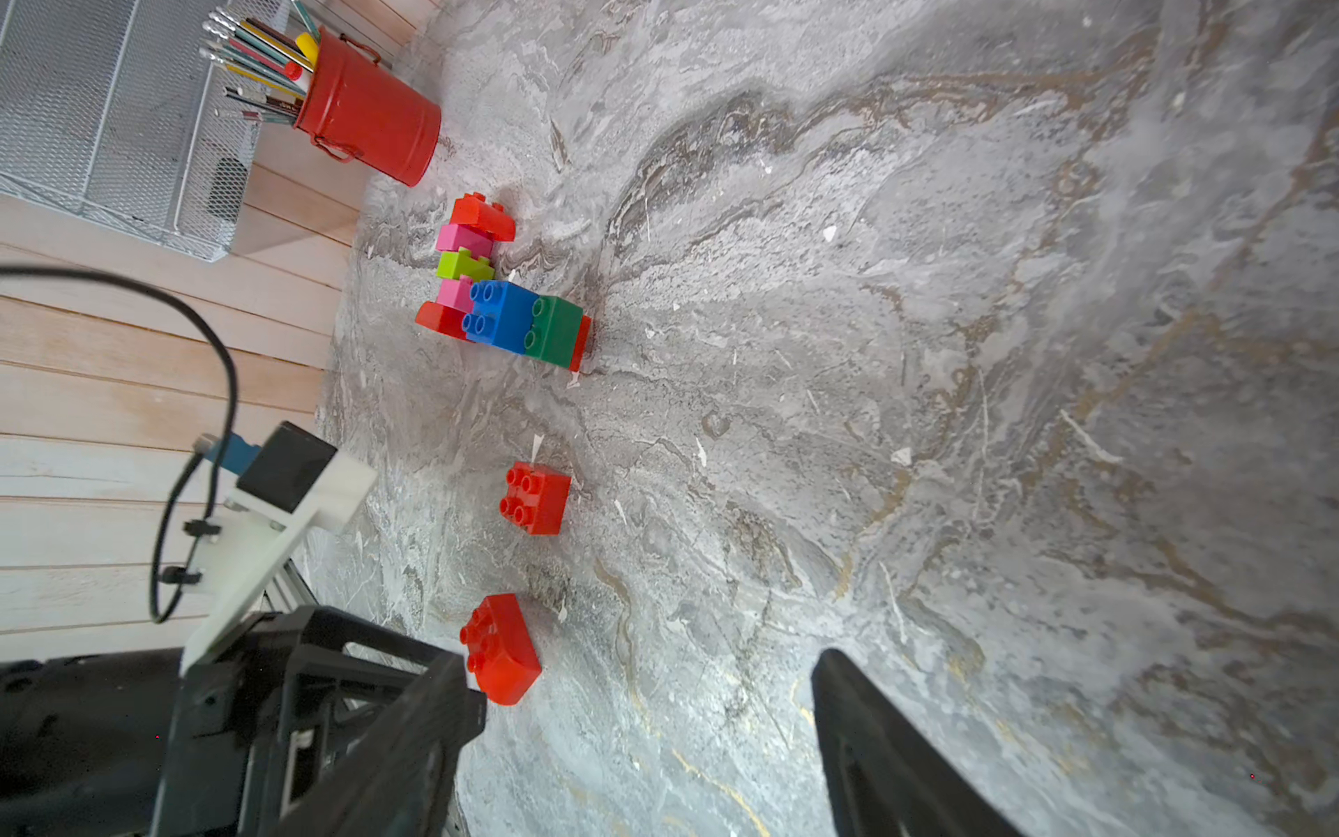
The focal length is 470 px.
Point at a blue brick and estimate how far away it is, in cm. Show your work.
Pixel: (499, 321)
Endpoints: (491, 344), (507, 282)
Span in pixels = √((507 − 491)² + (344 − 282)²) = 64 px
True span ≈ 3.2 cm
Depth = focal length × true span / span in pixels = 470 × 3.2 / 64 = 23.5 cm
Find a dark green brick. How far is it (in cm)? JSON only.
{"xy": [551, 341], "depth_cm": 24.9}
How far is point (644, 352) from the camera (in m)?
0.250
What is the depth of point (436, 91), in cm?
55.3
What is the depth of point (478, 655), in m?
0.268
